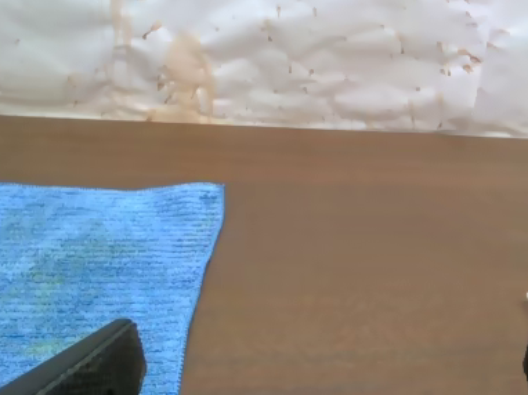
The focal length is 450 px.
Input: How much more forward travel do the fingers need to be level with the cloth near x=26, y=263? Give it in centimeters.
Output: about 19.3 centimeters
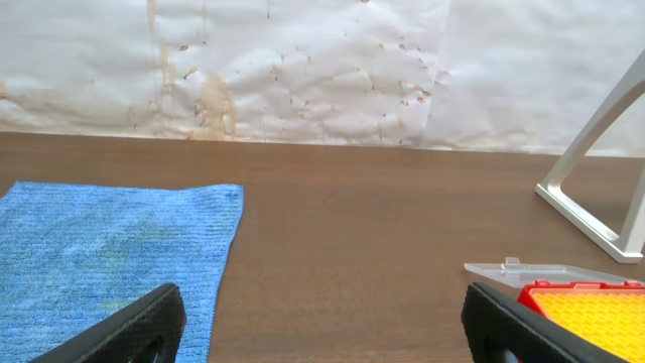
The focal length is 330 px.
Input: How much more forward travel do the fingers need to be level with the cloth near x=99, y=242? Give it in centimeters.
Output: about 19.5 centimeters
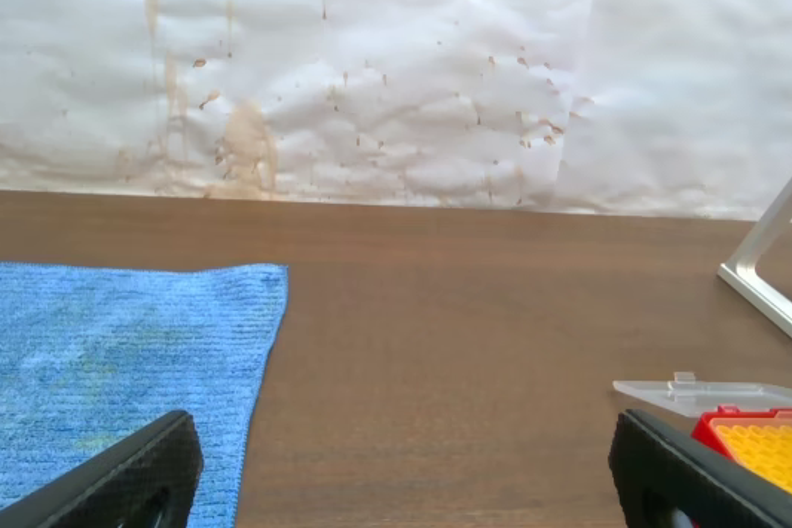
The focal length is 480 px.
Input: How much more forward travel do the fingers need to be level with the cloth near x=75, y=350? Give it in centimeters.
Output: about 19.4 centimeters
